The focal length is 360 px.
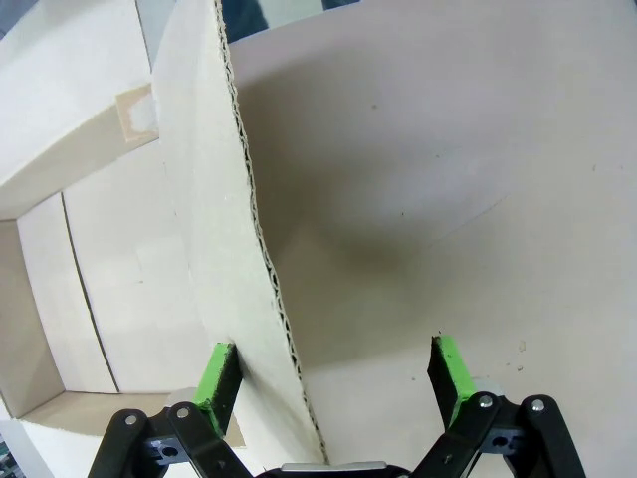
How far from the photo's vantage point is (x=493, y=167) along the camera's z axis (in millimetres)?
249

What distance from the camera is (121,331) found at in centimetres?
33.6

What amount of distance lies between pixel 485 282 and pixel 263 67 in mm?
251

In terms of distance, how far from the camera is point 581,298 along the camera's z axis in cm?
24.5

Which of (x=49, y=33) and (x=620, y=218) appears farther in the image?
(x=620, y=218)

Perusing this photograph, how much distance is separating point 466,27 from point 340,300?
0.247 metres

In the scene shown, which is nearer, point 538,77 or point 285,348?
point 285,348

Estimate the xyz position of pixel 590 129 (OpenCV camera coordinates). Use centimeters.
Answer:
(22.3, -9.7, 22.5)

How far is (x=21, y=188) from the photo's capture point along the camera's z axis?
0.878 feet

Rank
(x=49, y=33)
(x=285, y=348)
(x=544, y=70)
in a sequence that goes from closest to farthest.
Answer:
(x=285, y=348) → (x=49, y=33) → (x=544, y=70)

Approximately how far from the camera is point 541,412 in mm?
81

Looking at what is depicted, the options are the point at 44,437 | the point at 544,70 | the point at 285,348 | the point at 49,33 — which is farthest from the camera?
the point at 44,437

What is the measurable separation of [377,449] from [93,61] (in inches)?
15.52

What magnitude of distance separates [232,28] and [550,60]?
27.7 centimetres

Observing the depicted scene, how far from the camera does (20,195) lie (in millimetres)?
284

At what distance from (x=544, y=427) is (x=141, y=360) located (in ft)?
1.202

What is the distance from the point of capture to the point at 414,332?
0.911ft

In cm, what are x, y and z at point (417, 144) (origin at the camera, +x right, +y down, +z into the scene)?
(7.4, -7.8, 25.8)

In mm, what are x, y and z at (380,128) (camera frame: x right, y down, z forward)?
(47, -90, 263)

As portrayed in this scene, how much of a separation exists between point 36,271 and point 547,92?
0.582 m

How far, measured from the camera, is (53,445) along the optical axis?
0.892 feet

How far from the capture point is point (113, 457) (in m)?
0.072

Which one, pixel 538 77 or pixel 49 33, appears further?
pixel 538 77
